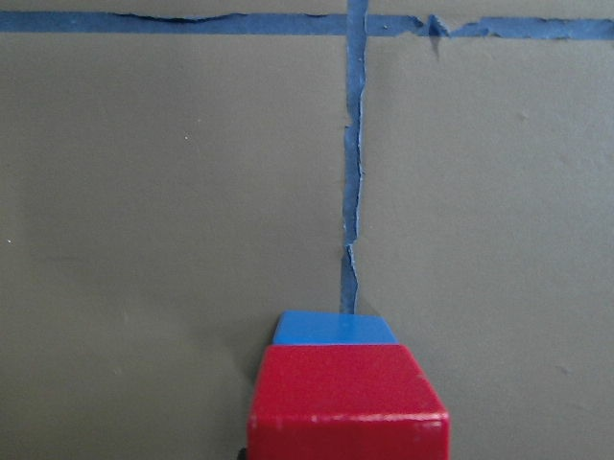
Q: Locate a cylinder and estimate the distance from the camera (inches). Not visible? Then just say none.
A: none
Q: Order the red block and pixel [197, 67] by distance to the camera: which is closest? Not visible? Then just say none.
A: The red block is the nearer one.
